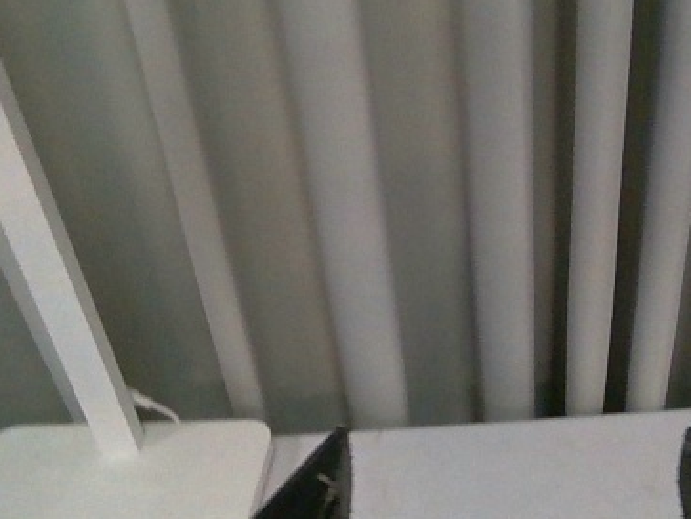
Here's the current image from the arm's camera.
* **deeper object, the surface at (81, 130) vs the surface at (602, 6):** surface at (81, 130)
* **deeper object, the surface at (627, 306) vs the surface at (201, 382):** surface at (201, 382)
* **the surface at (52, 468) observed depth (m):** 0.542
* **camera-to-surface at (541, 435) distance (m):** 0.529
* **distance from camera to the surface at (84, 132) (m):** 0.530
